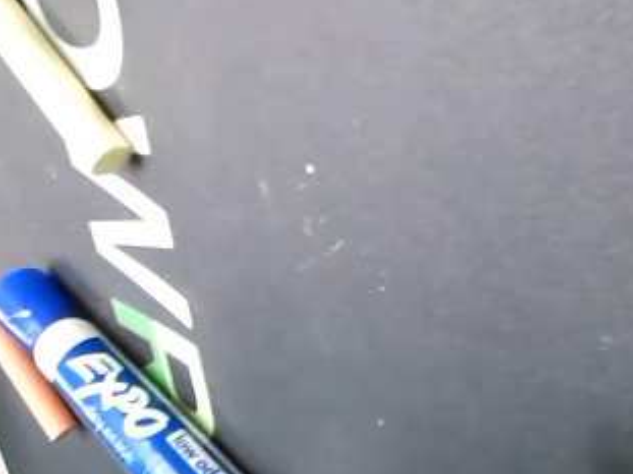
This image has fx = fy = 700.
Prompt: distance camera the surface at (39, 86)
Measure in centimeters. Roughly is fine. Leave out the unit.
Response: 15

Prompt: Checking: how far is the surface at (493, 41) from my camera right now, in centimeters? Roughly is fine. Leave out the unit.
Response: 8

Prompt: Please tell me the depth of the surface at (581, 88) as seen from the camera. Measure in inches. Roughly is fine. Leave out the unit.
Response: 3

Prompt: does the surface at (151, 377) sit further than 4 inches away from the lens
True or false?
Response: true

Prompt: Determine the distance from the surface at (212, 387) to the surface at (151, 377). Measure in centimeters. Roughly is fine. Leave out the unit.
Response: 3

